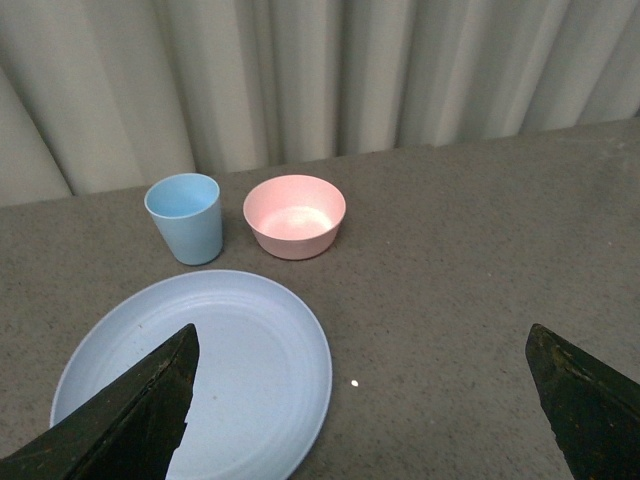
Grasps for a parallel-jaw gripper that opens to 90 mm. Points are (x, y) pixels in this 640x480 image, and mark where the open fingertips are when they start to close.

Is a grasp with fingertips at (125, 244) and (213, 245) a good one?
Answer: No

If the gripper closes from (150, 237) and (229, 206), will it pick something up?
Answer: Yes

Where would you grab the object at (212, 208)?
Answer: [[145, 224], [228, 204]]

